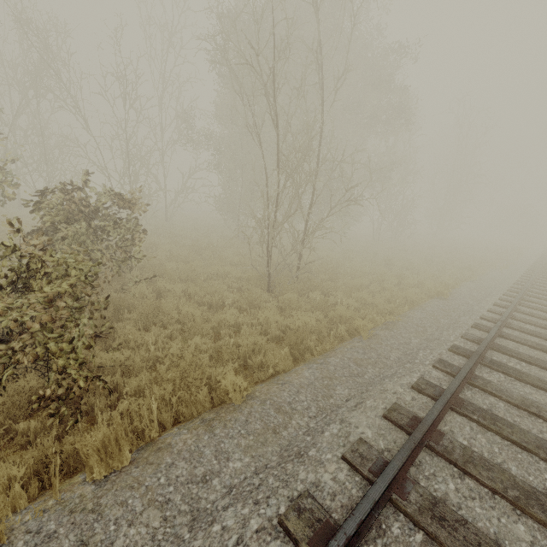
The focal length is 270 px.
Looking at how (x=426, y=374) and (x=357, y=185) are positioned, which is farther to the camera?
(x=357, y=185)

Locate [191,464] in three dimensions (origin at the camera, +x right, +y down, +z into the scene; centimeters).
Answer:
(-88, 207, 296)

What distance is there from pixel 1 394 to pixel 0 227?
44.4 feet

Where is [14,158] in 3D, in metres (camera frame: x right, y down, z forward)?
(-7.54, -3.34, 7.95)

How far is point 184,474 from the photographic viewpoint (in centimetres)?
285

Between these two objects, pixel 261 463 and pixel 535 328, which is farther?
pixel 535 328

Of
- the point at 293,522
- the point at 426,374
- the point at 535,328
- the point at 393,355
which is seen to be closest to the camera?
the point at 293,522

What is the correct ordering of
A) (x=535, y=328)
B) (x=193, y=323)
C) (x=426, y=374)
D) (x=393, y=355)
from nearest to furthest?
(x=426, y=374) < (x=393, y=355) < (x=193, y=323) < (x=535, y=328)

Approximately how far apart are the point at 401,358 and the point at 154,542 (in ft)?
15.9

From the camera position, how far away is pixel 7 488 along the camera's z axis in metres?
2.68

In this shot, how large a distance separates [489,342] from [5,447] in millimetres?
8354

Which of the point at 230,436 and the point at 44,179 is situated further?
the point at 44,179

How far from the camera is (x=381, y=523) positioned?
8.14ft

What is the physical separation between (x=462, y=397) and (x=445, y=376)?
1.70 feet

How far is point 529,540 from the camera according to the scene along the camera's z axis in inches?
97.9

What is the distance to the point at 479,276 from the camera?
593 inches

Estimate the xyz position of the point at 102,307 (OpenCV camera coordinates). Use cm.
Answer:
(-278, 55, 446)

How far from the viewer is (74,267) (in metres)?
4.06

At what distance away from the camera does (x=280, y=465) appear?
298 centimetres

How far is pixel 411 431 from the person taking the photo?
11.4 ft

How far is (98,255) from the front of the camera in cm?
636

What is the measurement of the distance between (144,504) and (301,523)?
146 centimetres

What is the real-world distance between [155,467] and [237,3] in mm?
19935
